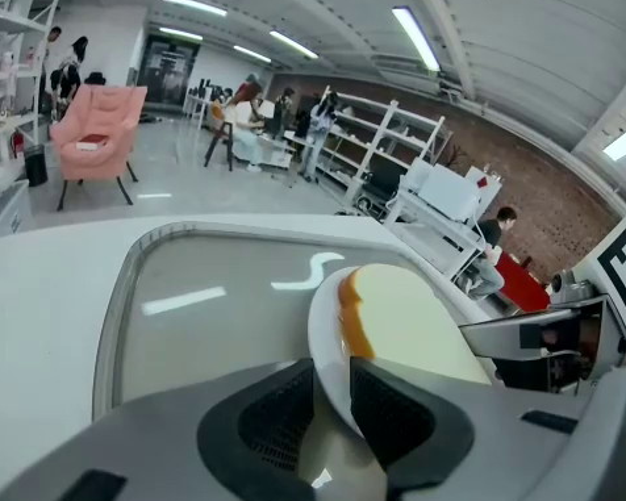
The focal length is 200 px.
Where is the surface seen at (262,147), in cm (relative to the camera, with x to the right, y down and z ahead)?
(-88.5, -177.3, 326.0)

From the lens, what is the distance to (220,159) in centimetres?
314.0

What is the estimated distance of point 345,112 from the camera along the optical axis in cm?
454.3

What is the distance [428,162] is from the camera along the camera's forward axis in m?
3.449

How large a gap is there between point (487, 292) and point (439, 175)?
75.31 inches

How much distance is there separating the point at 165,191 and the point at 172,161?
997 millimetres

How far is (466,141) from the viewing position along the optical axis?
2.931m

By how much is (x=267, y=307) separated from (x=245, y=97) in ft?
10.659

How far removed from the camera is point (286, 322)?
0.674ft

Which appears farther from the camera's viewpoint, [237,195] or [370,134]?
[370,134]

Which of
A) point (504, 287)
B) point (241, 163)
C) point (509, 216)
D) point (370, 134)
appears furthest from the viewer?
point (370, 134)

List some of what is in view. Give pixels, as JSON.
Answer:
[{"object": "plate", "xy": [320, 332]}]

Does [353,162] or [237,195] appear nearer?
[237,195]

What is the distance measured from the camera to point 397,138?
3.621 metres

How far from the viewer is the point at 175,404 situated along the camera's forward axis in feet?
0.300

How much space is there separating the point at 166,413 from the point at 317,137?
4.242 m

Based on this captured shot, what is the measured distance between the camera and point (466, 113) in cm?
284.3

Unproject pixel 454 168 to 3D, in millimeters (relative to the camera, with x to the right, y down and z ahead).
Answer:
(2630, -1595, 3150)
